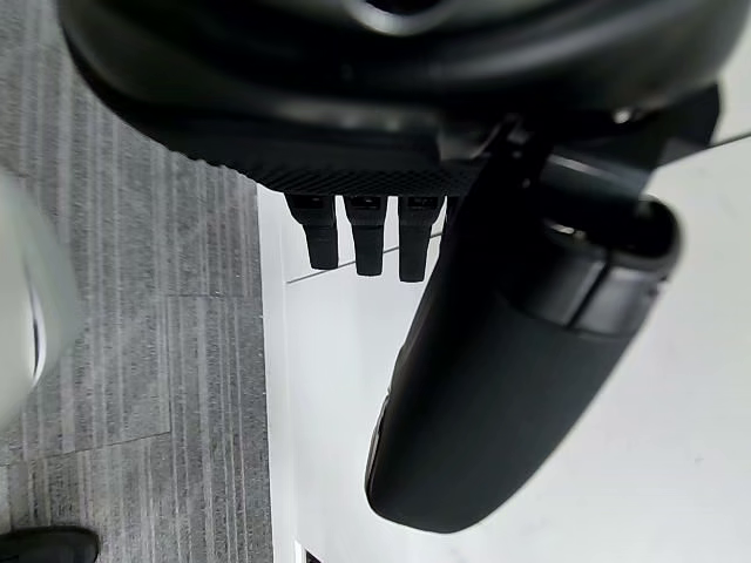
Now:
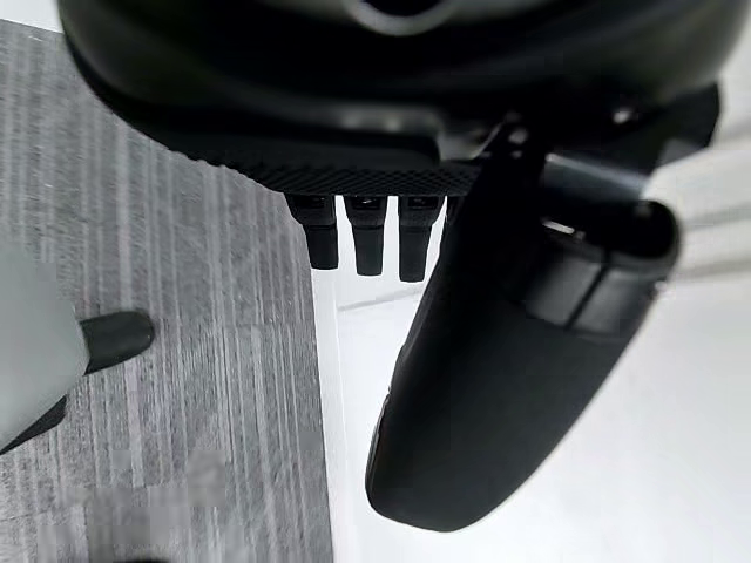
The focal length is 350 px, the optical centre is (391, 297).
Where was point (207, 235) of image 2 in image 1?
[153, 201]
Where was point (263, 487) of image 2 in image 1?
[202, 457]
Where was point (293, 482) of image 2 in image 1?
[234, 453]
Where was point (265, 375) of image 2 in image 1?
[209, 346]
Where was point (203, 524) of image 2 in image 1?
[136, 493]
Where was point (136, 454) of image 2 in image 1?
[68, 418]
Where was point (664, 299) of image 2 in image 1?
hidden
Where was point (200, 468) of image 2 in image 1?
[136, 435]
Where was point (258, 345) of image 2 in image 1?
[203, 316]
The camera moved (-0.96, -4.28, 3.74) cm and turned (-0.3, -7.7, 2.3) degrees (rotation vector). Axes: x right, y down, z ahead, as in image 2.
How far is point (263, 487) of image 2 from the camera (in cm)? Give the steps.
Match in image 1: (202, 457)
Lens distortion: small
Without the rotation = (202, 457) rotated by (0.3, 7.7, -2.3) degrees = (265, 452)
Parallax in y = 452 - 487 = -35 px
Pixels from centre = 452 - 297 = 155 px
Depth = (focal length * move down - pixels from centre * move ahead) / parallax = (350 * (-4.28) - 155 * 3.74) / (-35) = (-1498 - 579.7) / (-35) = -2077.7 / (-35) = 59.4 cm
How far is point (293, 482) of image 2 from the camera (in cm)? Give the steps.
Match in image 1: (234, 453)
Lens distortion: small
Without the rotation = (234, 453) rotated by (0.3, 7.7, -2.3) degrees = (294, 448)
Parallax in y = 448 - 482 = -34 px
Pixels from centre = 448 - 297 = 151 px
Depth = (focal length * move down - pixels from centre * move ahead) / parallax = (350 * (-4.28) - 151 * 3.74) / (-34) = (-1498 - 564.74) / (-34) = -2062.74 / (-34) = 60.7 cm
